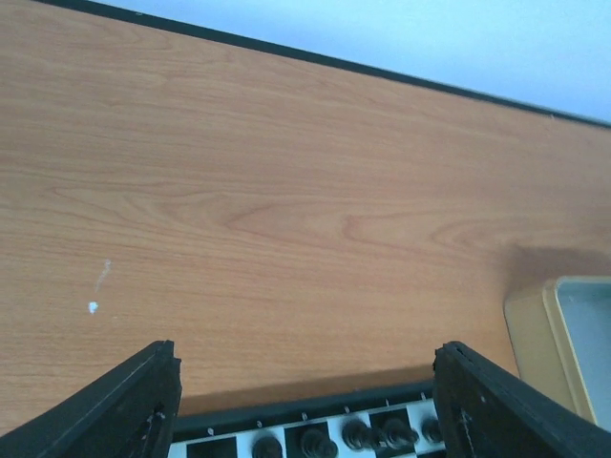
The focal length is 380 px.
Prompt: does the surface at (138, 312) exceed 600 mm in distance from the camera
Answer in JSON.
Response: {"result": false}

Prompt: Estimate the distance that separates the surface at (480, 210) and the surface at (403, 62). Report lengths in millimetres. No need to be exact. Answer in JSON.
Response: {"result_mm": 208}

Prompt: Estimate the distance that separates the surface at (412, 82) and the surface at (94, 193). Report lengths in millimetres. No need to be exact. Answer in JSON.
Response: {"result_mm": 384}

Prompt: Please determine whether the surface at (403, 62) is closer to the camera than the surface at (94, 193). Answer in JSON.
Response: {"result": false}

